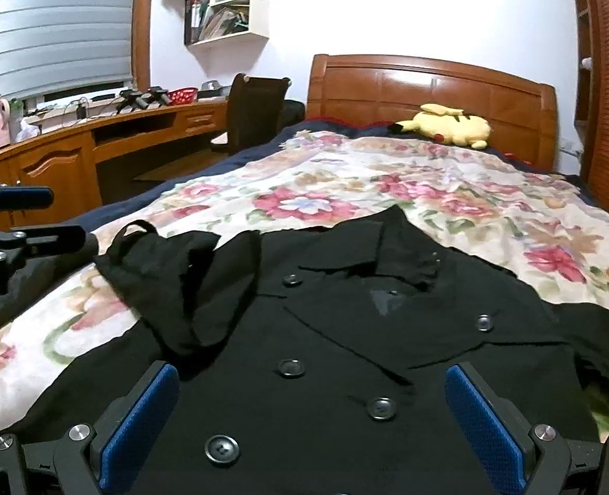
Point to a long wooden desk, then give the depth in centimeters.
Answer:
(72, 150), 94.5 centimeters

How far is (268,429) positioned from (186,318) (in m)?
0.142

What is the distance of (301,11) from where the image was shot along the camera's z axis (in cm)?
164.3

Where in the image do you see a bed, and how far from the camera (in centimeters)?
(417,191), 79.7 centimeters

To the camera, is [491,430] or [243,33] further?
[243,33]

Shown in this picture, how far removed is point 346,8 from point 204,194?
5.359 ft

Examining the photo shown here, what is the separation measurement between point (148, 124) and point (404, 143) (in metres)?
1.216

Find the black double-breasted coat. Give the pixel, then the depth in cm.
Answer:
[345,387], 23.9 cm

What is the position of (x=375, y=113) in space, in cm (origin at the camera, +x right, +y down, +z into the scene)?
(38.9, -75.2, 162.8)

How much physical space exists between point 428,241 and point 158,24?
6.974 feet

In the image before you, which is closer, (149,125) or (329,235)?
(329,235)

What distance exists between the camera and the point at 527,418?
18.2 centimetres

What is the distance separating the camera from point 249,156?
46.01 inches

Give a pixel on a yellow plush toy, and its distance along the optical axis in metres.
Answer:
(453, 124), 1.334 metres

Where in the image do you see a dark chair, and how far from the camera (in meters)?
(257,103), 1.315 meters

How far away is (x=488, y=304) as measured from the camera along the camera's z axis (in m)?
0.310

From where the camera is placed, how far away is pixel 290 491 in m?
0.154

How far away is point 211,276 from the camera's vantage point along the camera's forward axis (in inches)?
13.35

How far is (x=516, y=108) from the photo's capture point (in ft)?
4.307

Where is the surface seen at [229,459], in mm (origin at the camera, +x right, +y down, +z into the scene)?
(-51, 139, 173)

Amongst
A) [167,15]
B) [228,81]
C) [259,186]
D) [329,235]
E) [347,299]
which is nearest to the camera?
[347,299]

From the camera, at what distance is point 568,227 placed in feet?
1.889

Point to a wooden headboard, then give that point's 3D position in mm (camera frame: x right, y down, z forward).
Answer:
(432,88), at (688, -880, 1477)
